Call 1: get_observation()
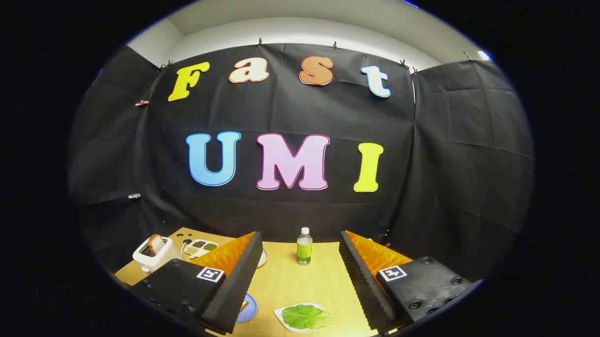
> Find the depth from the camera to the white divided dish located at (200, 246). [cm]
Roughly 58.8 cm.
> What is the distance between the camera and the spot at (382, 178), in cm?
Roughly 85.9 cm.
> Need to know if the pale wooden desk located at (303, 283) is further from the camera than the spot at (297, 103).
No.
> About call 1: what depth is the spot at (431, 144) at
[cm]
Roughly 73.1 cm.
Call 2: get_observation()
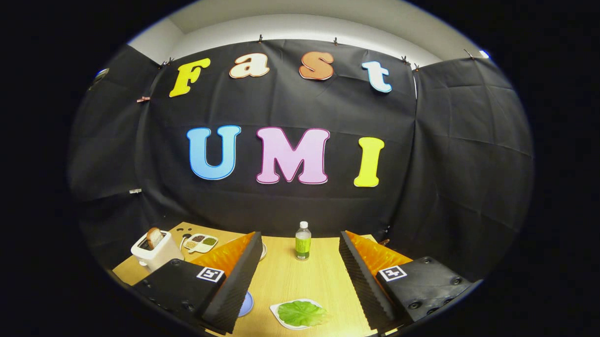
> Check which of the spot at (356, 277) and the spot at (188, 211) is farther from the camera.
The spot at (188, 211).
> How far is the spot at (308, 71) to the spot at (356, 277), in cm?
Roughly 104.0 cm.
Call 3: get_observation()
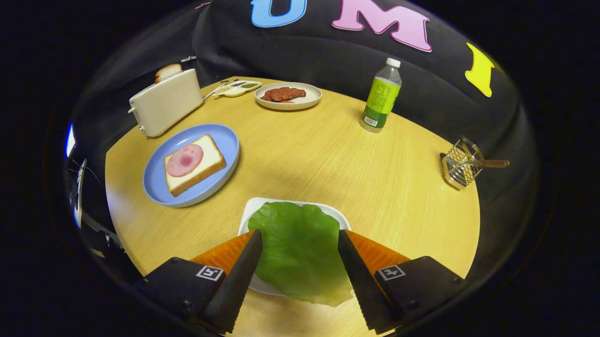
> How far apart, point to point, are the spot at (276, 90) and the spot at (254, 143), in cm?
Roughly 26.0 cm.
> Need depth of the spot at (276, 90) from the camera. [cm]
Roughly 44.7 cm.
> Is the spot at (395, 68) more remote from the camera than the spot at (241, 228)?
Yes.
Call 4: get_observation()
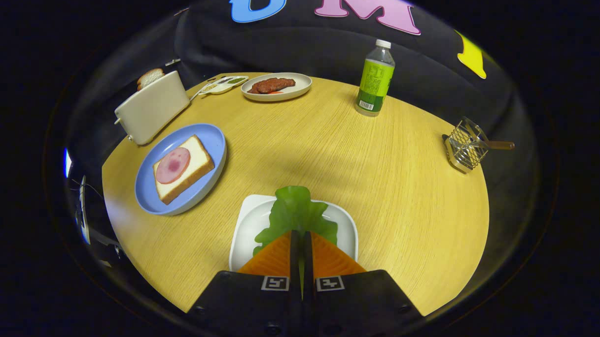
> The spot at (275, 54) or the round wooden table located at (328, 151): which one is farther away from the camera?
The spot at (275, 54).
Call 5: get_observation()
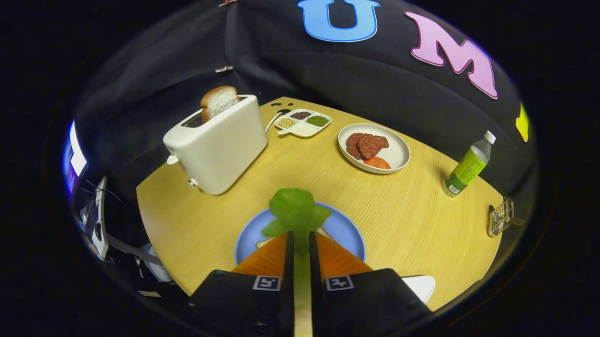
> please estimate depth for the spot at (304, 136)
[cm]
Roughly 44.7 cm.
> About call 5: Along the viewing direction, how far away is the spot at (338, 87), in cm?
Roughly 55.7 cm.
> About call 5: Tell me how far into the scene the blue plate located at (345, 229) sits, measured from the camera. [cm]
Roughly 24.0 cm.
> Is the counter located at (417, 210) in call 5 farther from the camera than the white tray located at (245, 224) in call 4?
Yes.
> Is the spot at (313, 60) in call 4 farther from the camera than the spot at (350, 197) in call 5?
Yes.
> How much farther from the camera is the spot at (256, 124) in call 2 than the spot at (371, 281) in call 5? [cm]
71.4 cm.
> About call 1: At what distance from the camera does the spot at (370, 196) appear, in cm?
Roughly 85.4 cm.
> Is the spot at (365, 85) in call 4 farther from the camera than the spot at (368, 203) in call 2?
No.
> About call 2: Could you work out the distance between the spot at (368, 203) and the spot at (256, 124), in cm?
Roughly 79.7 cm.
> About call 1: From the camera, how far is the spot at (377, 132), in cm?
Roughly 84.0 cm.
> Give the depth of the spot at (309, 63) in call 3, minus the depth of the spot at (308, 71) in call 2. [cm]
-28.3 cm.
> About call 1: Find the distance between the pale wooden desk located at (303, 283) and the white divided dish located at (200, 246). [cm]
Roughly 52.9 cm.
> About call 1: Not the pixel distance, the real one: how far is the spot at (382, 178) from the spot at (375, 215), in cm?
Roughly 26.3 cm.
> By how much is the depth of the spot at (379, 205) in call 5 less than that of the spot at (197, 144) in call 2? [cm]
47.4 cm.
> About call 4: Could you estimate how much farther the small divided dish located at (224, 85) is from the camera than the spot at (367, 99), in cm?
Roughly 15.3 cm.
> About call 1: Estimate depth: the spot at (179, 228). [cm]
Roughly 80.9 cm.
